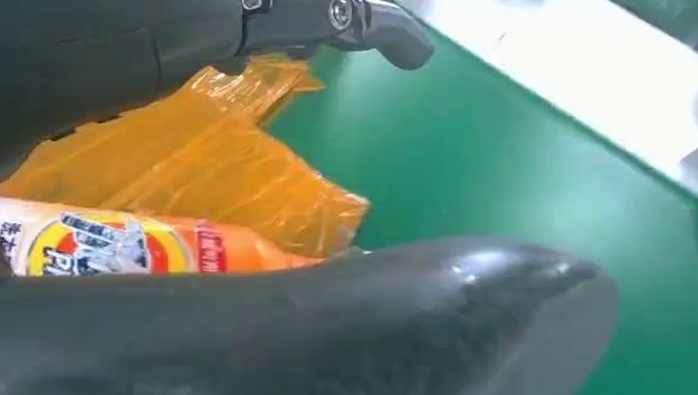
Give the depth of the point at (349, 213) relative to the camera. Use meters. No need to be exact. 0.33 m.
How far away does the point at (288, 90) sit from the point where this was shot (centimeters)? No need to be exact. 41 cm.
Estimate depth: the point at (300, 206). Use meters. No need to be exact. 0.32 m.
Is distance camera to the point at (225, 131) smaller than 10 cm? Nope.
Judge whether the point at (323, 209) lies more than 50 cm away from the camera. Nope.
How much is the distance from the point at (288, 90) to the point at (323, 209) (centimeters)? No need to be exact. 14 cm.
